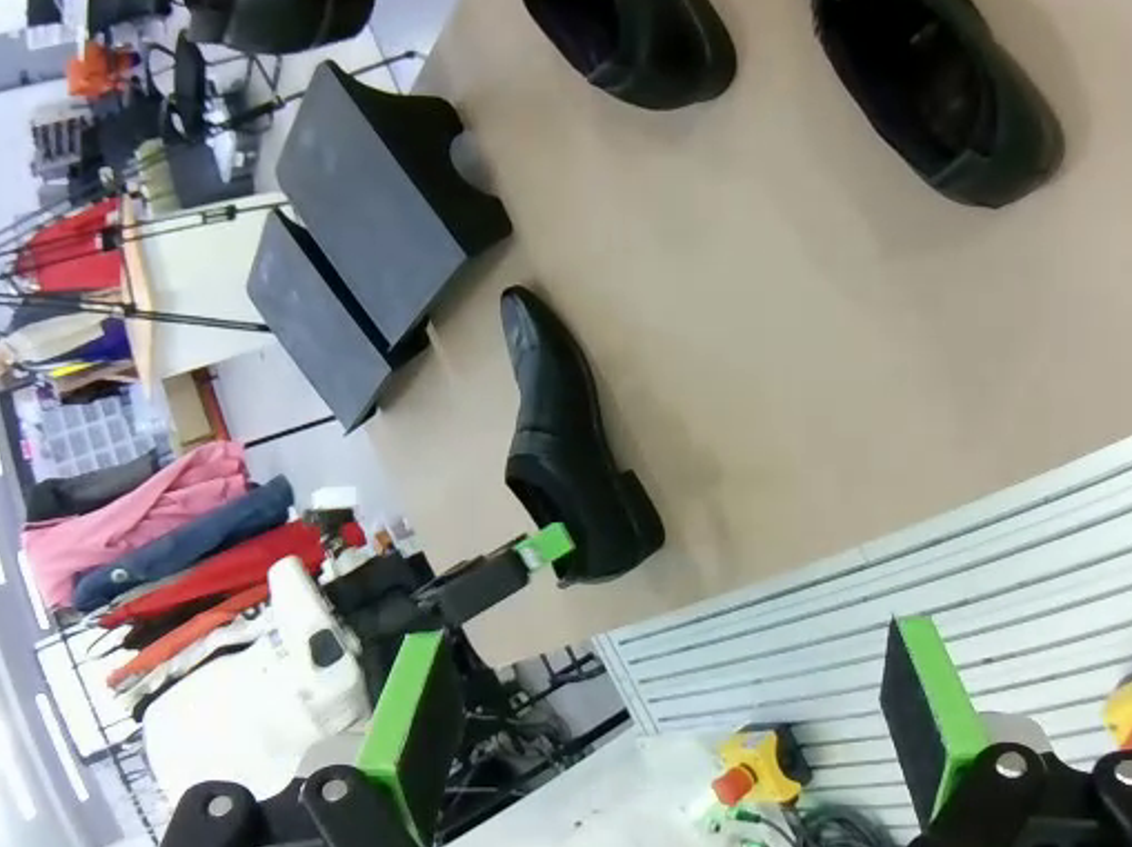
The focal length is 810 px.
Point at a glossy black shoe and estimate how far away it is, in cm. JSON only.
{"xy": [561, 470], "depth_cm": 65.2}
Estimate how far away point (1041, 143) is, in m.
0.335
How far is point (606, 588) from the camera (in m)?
0.795
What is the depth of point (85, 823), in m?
3.936
